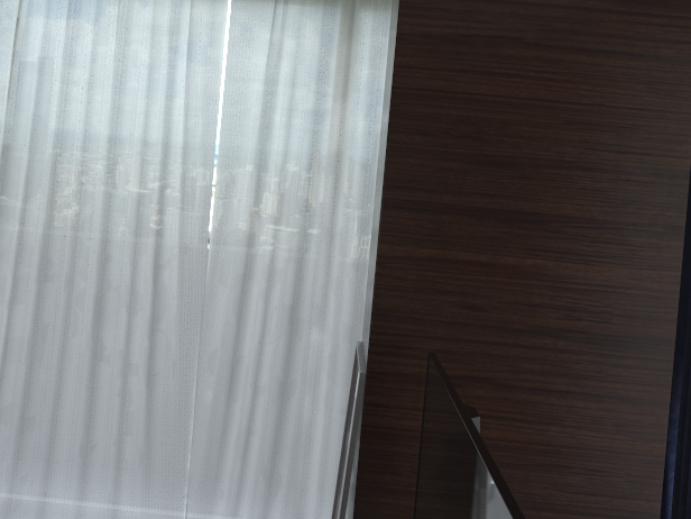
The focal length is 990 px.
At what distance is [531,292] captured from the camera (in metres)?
2.65

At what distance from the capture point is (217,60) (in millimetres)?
4251

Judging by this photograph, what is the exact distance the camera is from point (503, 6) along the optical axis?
8.48 ft

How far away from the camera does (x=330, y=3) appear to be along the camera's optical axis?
4209 millimetres

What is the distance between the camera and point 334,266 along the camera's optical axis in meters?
4.34

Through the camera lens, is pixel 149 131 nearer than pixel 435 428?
No

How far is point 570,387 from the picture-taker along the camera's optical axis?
2669 mm

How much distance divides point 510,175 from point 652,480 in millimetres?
871

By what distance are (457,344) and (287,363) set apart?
1767mm

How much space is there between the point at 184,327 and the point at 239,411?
44cm

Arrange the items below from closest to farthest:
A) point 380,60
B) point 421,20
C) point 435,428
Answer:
point 435,428 < point 421,20 < point 380,60

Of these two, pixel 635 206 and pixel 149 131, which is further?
pixel 149 131

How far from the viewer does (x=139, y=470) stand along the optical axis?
4.41 metres

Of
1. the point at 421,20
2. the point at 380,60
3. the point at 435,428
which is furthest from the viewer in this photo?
the point at 380,60

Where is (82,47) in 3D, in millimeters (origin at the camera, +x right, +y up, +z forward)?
(-1161, 931, 4260)

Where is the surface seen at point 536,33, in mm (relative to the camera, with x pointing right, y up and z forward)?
(503, 595, 2592)

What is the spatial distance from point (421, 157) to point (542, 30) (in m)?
0.46

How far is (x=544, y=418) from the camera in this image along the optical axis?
2675 millimetres

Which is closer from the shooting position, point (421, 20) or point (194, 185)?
point (421, 20)

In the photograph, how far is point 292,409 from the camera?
14.4ft

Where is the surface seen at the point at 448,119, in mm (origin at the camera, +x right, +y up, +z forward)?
(271, 369, 2608)

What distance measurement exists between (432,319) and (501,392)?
0.26m

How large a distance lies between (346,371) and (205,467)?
75cm
